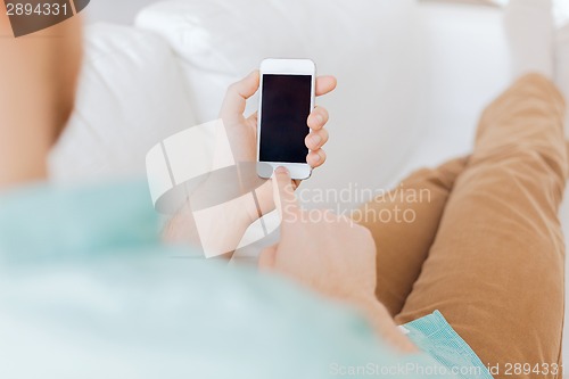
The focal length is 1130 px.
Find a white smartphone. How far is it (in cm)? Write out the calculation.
Pixel: (285, 116)
Edge pixels: (270, 176), (289, 59)
Span in the image = √((289 - 270)² + (176 - 59)²) = 119 px
Real span ≈ 12.0 cm
Depth = focal length × real span / span in the image = 1130 × 12.0 / 119 = 113.9 cm
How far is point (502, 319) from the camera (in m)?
1.212
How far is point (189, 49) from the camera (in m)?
1.542
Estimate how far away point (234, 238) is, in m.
0.999
